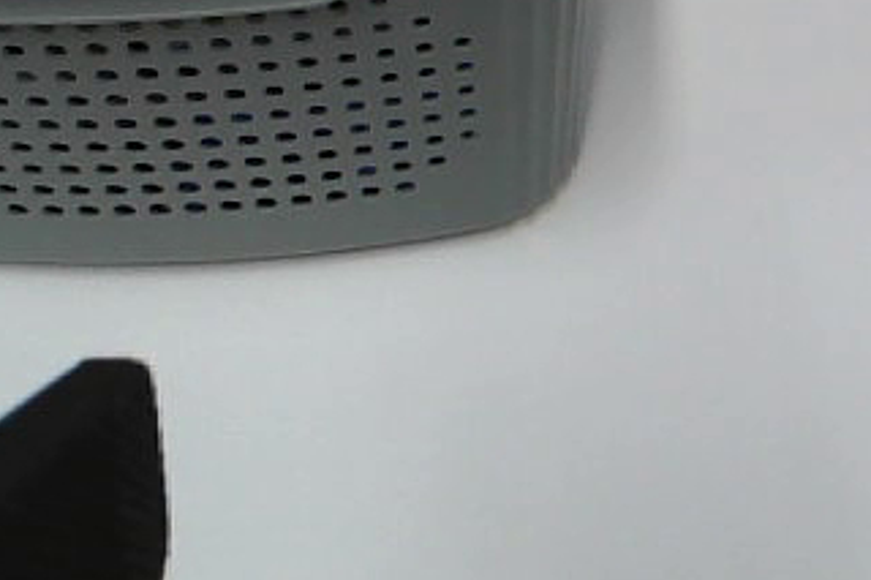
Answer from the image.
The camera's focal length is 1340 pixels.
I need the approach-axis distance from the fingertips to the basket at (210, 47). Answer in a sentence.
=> The gripper's remaining advance to be level with the basket at (210, 47) is 22.6 centimetres.
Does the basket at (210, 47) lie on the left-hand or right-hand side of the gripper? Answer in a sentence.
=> To line up with the basket at (210, 47), the gripper must shift left.
